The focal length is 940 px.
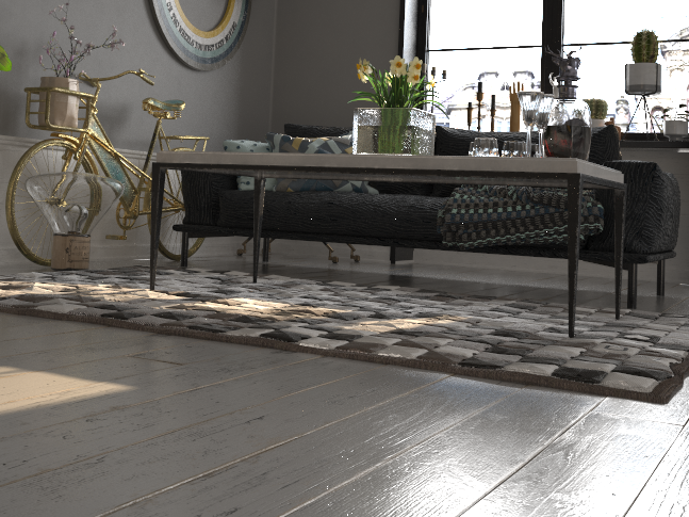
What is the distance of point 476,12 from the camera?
37.6 metres

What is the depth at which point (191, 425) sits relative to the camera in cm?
146

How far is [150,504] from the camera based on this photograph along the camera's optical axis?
1.09 metres

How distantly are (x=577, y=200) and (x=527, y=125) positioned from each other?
46 centimetres

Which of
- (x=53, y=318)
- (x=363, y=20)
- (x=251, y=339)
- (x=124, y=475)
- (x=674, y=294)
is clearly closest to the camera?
(x=124, y=475)

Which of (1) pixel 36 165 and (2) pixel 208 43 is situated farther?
(2) pixel 208 43

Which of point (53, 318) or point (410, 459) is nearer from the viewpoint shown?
point (410, 459)

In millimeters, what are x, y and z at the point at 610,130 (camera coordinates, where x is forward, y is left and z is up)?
(4475, -1244, 602)

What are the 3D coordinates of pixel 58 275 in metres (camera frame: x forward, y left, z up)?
(3.73, 1.14, -0.07)

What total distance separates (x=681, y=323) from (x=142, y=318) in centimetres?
178

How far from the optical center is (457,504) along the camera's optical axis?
1168 mm

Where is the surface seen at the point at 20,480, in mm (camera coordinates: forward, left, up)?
(1141, 387, -263)

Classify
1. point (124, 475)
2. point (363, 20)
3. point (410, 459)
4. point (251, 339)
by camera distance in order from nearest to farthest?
1. point (124, 475)
2. point (410, 459)
3. point (251, 339)
4. point (363, 20)

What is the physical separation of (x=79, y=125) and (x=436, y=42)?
35070mm

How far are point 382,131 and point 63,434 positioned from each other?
199cm

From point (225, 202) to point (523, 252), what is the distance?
1.47m

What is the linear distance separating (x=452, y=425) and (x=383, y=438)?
0.54 feet

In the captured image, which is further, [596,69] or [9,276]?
[596,69]

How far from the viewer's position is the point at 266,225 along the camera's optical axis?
14.7 feet

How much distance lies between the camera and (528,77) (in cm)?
3683

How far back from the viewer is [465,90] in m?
37.9

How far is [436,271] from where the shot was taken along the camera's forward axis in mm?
5506

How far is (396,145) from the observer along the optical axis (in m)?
3.14
